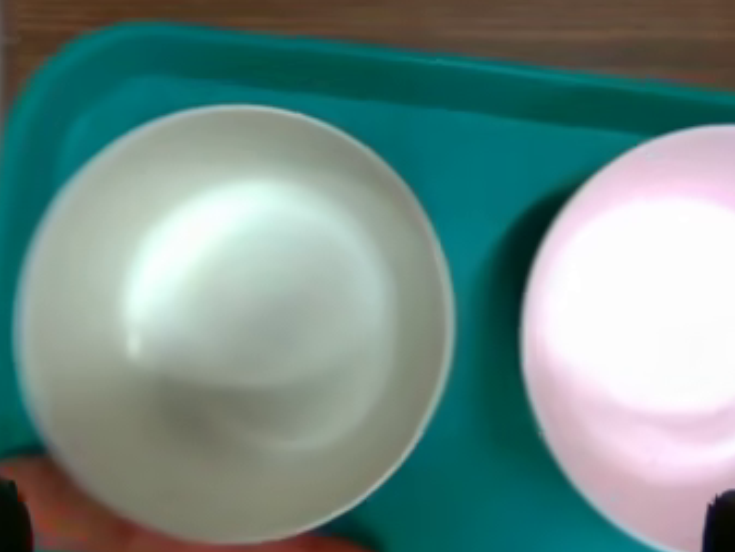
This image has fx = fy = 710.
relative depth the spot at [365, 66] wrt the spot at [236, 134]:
3 cm
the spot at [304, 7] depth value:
25 cm
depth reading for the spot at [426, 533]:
23 cm
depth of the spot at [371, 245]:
22 cm
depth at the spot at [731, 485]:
22 cm
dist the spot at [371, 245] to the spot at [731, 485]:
14 cm
